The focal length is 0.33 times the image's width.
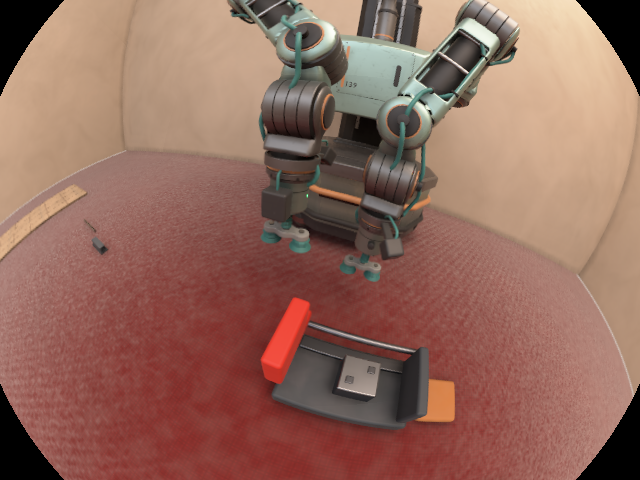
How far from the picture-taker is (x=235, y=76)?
939 millimetres

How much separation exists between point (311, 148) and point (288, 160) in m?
0.028

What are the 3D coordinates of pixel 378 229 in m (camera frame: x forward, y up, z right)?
(0.303, 0.015, 0.086)

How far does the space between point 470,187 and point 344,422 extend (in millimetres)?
1182

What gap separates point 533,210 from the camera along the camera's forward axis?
0.816 m

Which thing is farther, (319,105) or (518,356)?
(518,356)

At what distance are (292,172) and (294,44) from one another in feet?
0.480

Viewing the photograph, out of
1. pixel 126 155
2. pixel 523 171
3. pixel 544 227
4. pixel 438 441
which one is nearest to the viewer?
pixel 438 441

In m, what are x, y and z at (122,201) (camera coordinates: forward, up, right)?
(0.668, 0.180, -0.921)

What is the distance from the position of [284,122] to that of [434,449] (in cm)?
53.7

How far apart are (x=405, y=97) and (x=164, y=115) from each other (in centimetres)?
189.4

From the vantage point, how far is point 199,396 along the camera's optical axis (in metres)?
0.239

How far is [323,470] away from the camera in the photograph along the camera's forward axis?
17.6 centimetres

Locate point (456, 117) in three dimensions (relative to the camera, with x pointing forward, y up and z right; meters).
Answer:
(0.768, 0.605, 0.675)

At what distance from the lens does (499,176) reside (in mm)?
826

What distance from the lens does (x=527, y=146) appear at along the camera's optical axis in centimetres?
66.9

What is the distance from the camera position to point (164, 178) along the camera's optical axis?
0.910m

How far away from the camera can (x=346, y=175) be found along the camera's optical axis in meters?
0.496

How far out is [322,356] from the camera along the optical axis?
1.041 ft

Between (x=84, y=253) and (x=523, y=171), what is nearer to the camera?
(x=84, y=253)

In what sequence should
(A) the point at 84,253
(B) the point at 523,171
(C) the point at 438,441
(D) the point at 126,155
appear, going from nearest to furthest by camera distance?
(C) the point at 438,441, (A) the point at 84,253, (B) the point at 523,171, (D) the point at 126,155

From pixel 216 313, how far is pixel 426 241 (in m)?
0.743
